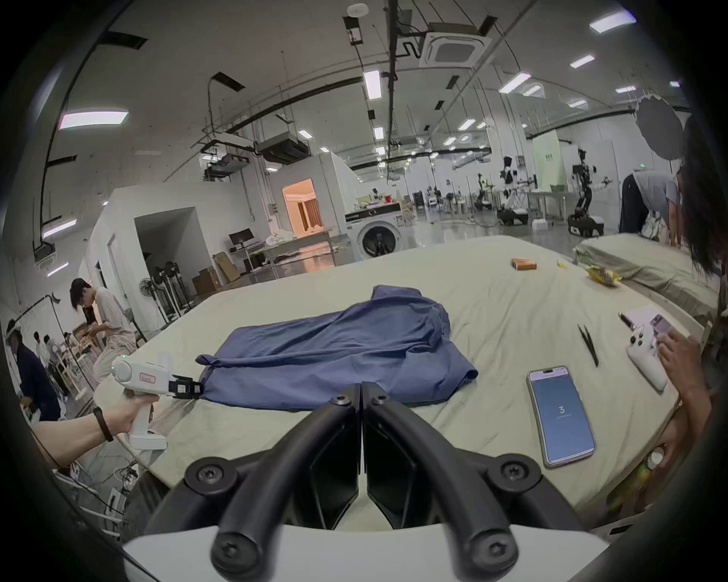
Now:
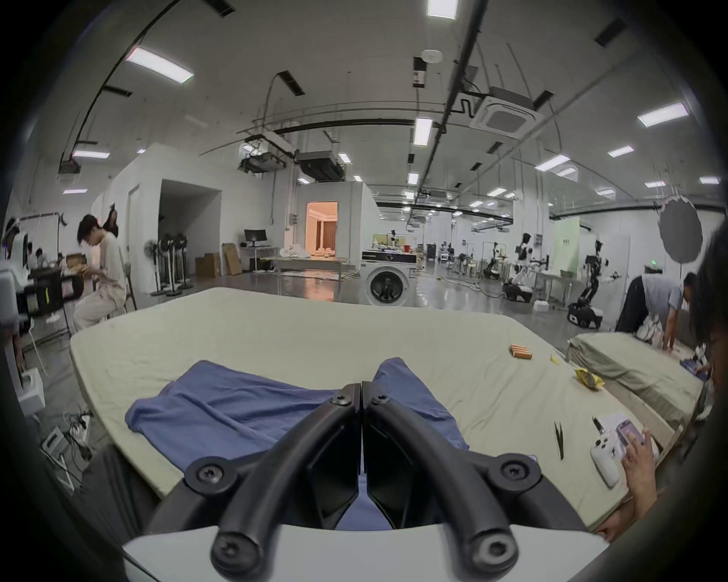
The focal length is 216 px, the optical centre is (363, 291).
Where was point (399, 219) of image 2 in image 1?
[378, 178]
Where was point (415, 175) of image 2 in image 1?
[380, 129]
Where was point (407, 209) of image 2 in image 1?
[383, 165]
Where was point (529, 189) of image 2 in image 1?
[498, 114]
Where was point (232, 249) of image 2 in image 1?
[224, 257]
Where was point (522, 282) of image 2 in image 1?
[515, 206]
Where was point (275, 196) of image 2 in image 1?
[249, 193]
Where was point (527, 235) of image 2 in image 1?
[508, 159]
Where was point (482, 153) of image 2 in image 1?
[441, 90]
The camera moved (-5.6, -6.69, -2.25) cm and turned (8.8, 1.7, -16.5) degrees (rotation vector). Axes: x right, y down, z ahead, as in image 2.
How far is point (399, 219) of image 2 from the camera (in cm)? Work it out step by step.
Match in image 1: (378, 178)
Lens distortion: too large to triangulate
Estimated depth ≈ 840.7 cm
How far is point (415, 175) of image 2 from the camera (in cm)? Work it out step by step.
Match in image 1: (380, 129)
Lens distortion: too large to triangulate
Estimated depth ≈ 709.7 cm
